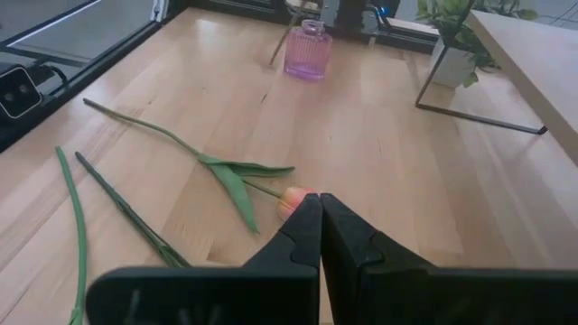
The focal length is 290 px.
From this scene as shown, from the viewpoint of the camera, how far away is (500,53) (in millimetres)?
277

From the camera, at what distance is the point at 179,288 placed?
0.109 ft

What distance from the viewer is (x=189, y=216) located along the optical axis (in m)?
0.27

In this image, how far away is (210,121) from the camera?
36.3cm

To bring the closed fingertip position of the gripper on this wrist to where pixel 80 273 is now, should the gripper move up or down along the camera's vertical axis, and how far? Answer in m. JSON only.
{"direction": "down", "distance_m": 0.066}

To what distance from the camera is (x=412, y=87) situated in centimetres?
50.2

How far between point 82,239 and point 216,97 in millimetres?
236

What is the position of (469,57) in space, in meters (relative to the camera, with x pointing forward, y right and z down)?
(0.458, 0.287, -0.163)

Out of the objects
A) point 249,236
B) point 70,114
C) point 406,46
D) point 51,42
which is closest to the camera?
point 249,236

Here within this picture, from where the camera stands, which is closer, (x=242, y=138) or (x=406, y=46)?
(x=242, y=138)

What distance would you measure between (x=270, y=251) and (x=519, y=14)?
559 millimetres

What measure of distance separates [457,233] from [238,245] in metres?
0.22

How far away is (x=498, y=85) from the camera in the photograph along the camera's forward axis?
1.821 feet

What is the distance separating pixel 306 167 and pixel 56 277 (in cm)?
23.8

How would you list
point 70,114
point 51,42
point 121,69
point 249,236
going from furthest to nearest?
point 51,42, point 121,69, point 70,114, point 249,236

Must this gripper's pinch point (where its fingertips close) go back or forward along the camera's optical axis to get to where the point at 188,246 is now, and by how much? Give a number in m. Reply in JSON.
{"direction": "forward", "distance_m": 0.135}

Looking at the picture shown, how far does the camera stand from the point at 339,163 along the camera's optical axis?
1.124 ft

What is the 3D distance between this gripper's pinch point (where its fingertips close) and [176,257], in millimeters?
171

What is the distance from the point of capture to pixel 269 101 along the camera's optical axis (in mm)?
412

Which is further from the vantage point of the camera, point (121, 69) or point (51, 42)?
point (51, 42)

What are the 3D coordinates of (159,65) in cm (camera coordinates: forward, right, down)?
(43.8, -19.2, -14.3)

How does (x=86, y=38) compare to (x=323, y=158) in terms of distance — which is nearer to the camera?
(x=323, y=158)

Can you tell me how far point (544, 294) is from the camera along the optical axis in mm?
34

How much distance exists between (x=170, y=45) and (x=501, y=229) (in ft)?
1.74

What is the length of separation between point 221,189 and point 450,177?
0.887ft

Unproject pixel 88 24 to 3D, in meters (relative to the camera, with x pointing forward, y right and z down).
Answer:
(2.069, -1.424, -0.969)

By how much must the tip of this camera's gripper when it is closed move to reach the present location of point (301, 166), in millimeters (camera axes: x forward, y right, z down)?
(222, 5, -12)
